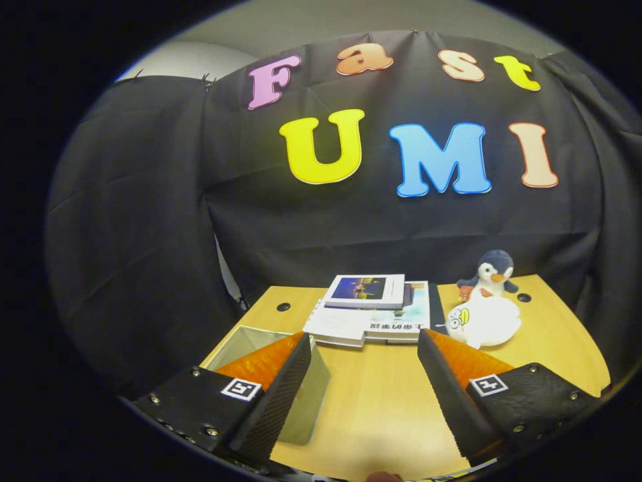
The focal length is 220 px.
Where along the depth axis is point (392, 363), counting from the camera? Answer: About 42.7 cm.
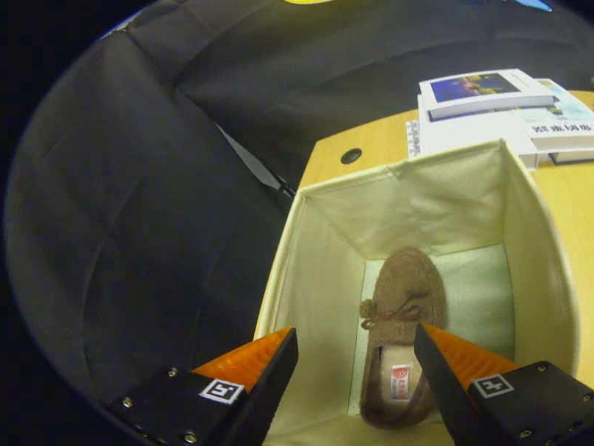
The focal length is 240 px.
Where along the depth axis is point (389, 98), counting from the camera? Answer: About 56.7 cm.
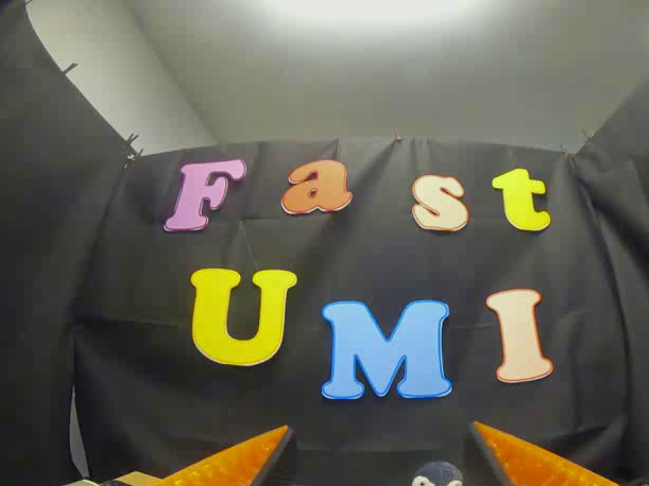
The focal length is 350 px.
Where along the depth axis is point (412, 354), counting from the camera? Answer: About 86.6 cm.
